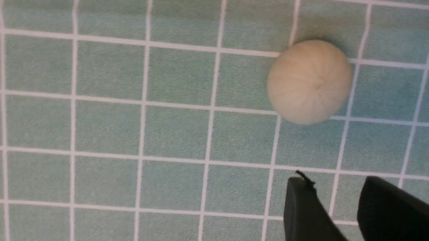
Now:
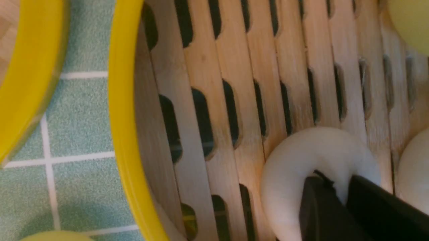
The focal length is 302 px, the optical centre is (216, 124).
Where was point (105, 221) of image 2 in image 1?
out of view
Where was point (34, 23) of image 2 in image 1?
out of view
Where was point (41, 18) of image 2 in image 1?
out of view
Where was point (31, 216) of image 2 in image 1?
out of view
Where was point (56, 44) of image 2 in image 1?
out of view
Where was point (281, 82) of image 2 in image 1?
out of view
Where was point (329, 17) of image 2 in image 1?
out of view
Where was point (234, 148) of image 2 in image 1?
out of view
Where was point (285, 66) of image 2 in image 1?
out of view
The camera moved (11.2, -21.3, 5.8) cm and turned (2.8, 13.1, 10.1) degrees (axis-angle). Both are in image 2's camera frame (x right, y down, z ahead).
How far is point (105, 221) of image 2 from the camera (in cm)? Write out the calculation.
Same point in image 1: out of view, so can't triangulate
Depth by eye ≈ 15.6 cm
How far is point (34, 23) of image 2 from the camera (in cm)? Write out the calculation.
Same point in image 1: out of view, so can't triangulate
Depth by eye ≈ 12.0 cm
